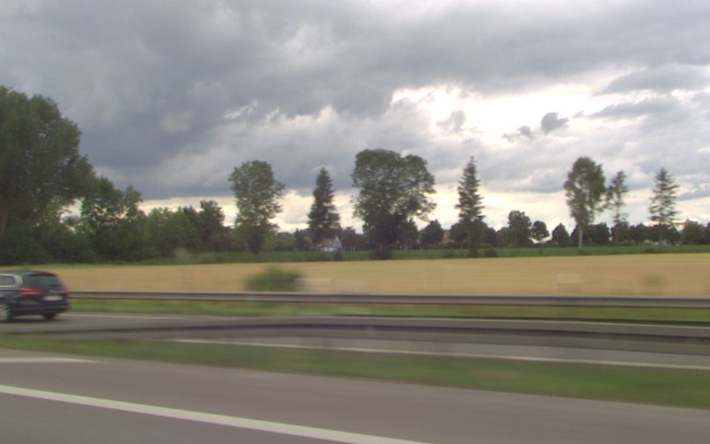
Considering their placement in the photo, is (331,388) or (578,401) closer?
(578,401)

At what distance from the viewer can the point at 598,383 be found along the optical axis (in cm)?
817

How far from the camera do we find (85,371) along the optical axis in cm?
1021

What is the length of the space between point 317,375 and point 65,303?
42.0 feet

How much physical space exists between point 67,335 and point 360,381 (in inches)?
277

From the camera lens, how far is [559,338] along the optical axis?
860 centimetres

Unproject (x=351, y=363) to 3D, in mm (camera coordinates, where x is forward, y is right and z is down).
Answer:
(10186, -54, 1977)

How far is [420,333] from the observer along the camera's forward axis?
9.52 m

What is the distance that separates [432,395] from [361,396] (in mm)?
818

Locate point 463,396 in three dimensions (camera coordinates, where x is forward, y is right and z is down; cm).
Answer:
(809, 125, 193)

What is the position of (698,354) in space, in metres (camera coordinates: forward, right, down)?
(7.78, 3.80, 1.41)

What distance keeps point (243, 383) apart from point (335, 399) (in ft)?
5.34

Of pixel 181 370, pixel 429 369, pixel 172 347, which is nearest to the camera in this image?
pixel 429 369

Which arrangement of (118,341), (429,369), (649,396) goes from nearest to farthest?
1. (649,396)
2. (429,369)
3. (118,341)

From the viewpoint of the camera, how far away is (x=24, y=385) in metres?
8.97

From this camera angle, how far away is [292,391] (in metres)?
8.48

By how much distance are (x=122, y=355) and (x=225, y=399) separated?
4.57m

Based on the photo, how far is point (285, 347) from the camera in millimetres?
12696

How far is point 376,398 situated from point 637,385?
119 inches

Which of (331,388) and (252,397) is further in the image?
(331,388)

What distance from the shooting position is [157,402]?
25.7ft

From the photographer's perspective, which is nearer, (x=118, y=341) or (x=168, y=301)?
(x=118, y=341)

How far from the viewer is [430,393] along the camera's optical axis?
8.30 metres
